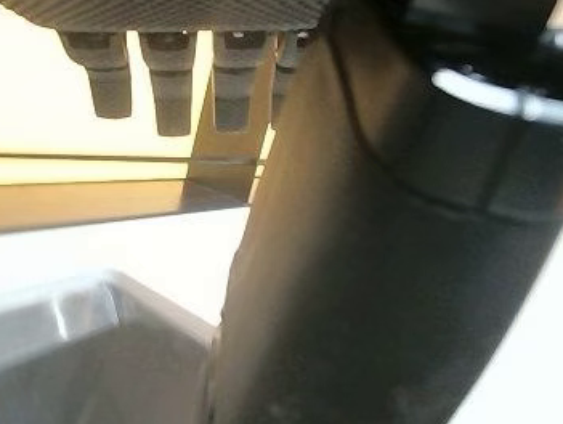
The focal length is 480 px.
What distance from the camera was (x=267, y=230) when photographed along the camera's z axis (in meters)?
0.07

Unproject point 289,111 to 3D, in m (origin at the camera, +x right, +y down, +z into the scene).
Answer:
(0.001, -0.013, 0.062)

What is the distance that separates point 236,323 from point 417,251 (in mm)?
33

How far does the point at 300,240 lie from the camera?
0.206 ft

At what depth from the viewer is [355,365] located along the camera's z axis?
66mm

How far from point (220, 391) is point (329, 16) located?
61 mm

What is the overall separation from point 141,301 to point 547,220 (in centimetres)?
35.3

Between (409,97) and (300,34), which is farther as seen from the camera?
(300,34)

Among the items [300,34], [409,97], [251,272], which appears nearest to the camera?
[409,97]

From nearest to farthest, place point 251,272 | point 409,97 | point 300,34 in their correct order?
point 409,97
point 251,272
point 300,34

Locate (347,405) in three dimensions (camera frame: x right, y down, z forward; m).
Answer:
(0.008, 0.025, 0.069)

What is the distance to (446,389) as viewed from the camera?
0.216ft

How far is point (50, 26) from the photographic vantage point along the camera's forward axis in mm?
79

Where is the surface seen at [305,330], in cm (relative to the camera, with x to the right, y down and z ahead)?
(0.3, 1.5, 6.6)

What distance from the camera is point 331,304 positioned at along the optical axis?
6.2 centimetres

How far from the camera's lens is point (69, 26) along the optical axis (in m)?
0.08

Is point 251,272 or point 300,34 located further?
point 300,34

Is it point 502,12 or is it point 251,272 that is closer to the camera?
point 502,12

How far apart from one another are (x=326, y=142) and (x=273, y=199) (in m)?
0.01

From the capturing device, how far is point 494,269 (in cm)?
5.7

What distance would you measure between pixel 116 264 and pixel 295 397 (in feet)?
1.10

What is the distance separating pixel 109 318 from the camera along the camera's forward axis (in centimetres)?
37.2

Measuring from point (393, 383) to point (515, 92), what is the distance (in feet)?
0.12
